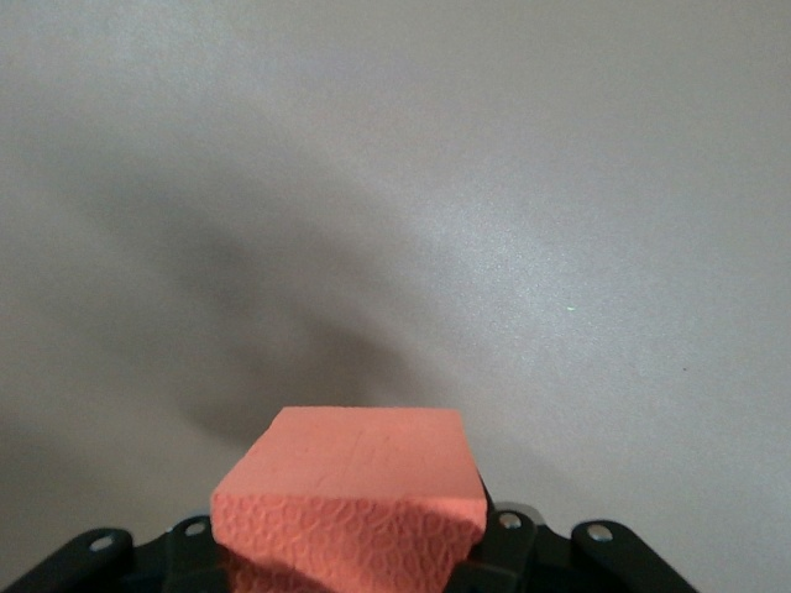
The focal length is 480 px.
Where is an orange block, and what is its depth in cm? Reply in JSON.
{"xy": [350, 499], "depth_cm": 9.9}
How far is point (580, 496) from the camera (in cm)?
23.8
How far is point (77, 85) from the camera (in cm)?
22.2
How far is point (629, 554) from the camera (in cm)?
9.9
